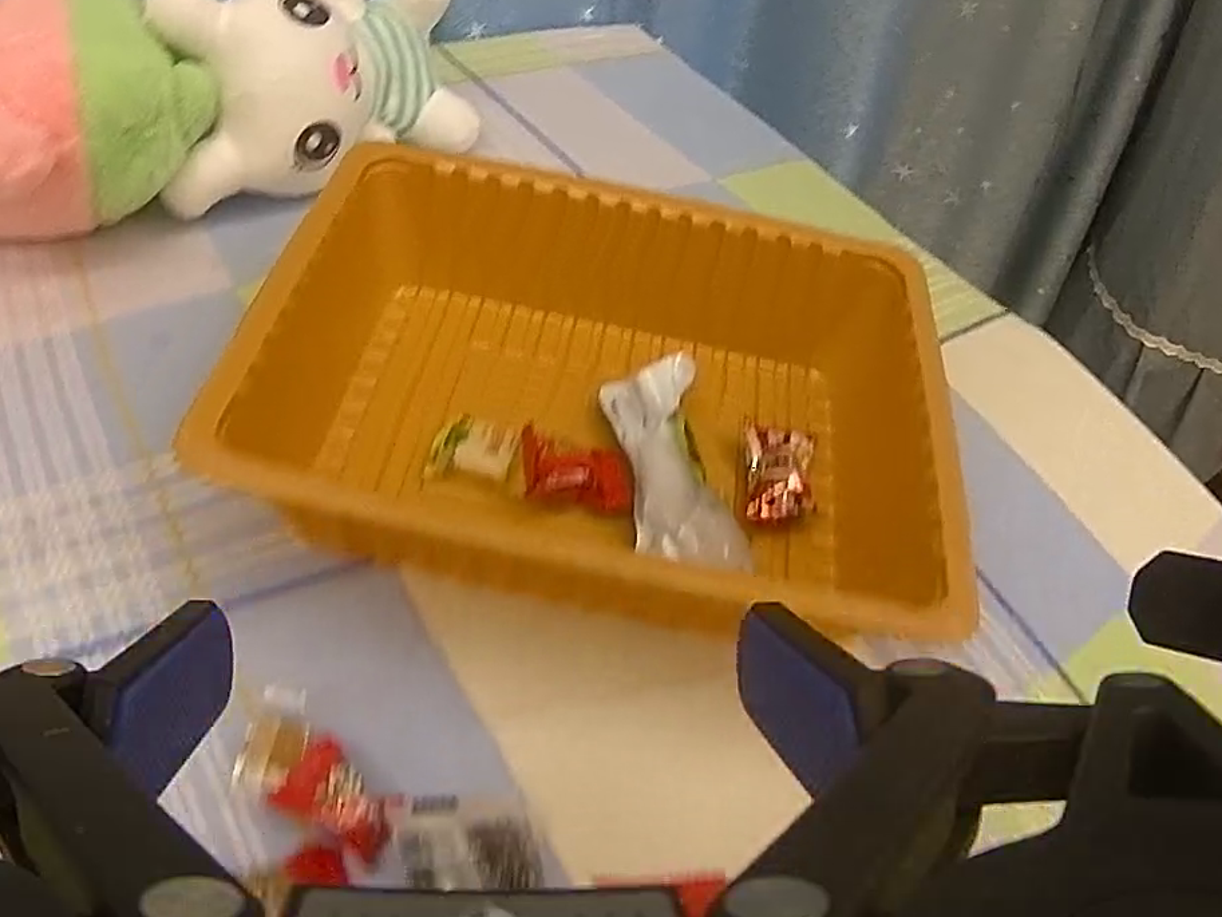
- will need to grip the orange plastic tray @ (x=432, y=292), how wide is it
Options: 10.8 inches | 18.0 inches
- 10.8 inches
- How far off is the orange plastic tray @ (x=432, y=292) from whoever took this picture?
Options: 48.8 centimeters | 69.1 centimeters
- 48.8 centimeters
